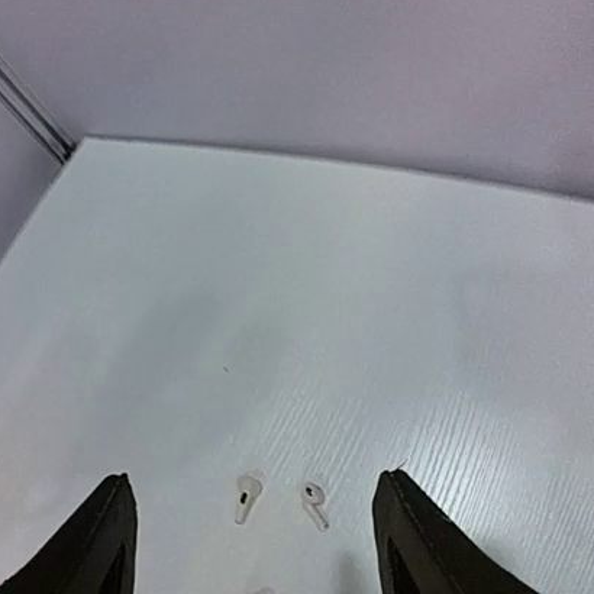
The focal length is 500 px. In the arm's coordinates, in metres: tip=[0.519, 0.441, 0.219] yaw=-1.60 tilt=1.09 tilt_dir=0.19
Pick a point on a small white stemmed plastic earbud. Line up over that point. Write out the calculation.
Small white stemmed plastic earbud: pixel (312, 493)
Going straight down, the gripper lands at: (393, 522)
Error right in the image ≈ -0.050 m
Error up in the image ≈ 0.025 m
Image right, in the arm's axes = (cos(yaw), sin(yaw)) = (cos(-1.60), sin(-1.60)) = (-0.029, -1.000)
Image up, in the arm's axes = (-sin(yaw), cos(yaw)) = (1.000, -0.029)
Move = error right × image right + error up × image up = -0.050 × (-0.029, -1.000) + 0.025 × (1.000, -0.029) = (0.026, 0.049) m
Goal = tip + move = (0.519, 0.441) + (0.026, 0.049) = (0.545, 0.490) m
Length of the move = √(0.026² + 0.049²) = 0.055 m
Lined up to begin with (within 0.02 m)? 0.055 ≥ 0.02, so no
